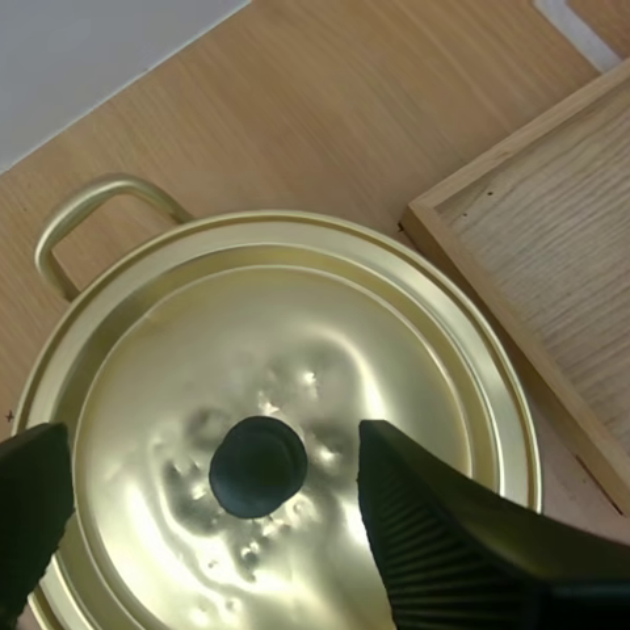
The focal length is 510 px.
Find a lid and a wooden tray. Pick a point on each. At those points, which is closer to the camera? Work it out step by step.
Lid: at (298, 322), depth ≈ 17.6 cm
Wooden tray: at (554, 229), depth ≈ 23.1 cm
Comparison: 17.6 < 23.1
Closer to the camera: lid
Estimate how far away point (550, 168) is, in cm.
23.6
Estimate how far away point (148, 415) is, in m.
0.17
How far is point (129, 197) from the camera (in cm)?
26.8
